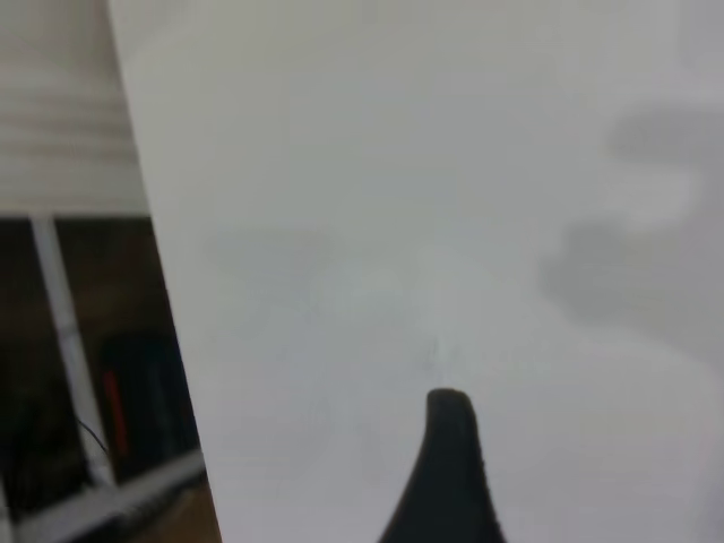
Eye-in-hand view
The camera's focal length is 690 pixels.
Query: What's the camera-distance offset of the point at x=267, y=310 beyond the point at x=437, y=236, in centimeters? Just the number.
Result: 7.5
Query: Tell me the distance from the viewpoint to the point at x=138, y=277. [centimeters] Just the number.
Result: 204.1
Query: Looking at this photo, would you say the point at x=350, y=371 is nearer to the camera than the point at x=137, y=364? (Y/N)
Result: Y.
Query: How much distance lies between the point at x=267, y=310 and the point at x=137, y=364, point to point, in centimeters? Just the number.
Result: 156.6
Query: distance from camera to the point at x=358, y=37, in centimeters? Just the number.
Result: 46.0
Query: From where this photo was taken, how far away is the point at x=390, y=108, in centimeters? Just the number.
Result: 45.4
